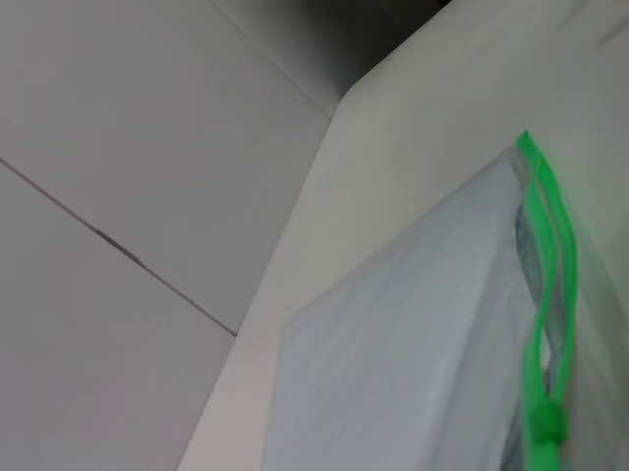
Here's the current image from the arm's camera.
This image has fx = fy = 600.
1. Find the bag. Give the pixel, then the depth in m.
(413, 343), 0.34 meters
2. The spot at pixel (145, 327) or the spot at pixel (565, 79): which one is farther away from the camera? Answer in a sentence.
Checking the spot at pixel (145, 327) against the spot at pixel (565, 79), the farther from the camera turns out to be the spot at pixel (145, 327).
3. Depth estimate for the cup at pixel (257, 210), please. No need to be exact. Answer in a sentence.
I don't see any cup in this image.
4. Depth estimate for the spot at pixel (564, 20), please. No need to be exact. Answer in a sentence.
The spot at pixel (564, 20) appears at a camera distance of 0.46 meters.
